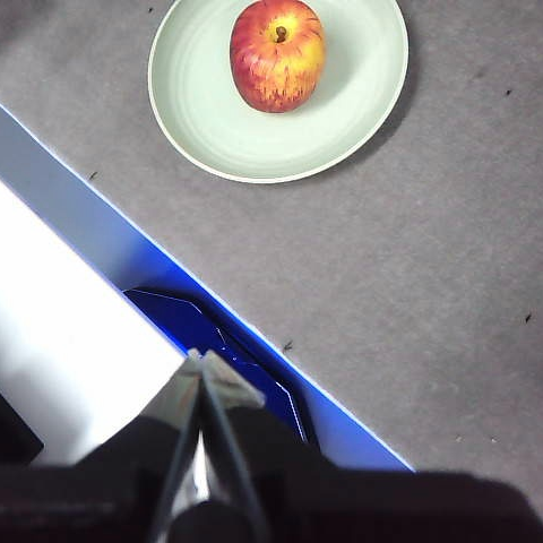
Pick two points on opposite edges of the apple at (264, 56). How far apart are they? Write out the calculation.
Physical size ≈ 6.8 cm
Edges: (230, 56), (325, 56)
Size in pixels = 325 − 230 = 95 px
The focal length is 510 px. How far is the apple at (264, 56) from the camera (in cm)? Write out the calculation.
Depth = focal length × physical size / size in pixels = 510 × 6.8 / 95 = 36.5 cm
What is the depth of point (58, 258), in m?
0.436
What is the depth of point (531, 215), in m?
0.361
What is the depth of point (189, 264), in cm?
41.2
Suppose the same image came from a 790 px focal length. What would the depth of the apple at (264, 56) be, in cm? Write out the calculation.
Depth = focal length × physical size / size in pixels = 790 × 6.8 / 95 = 56.5 cm
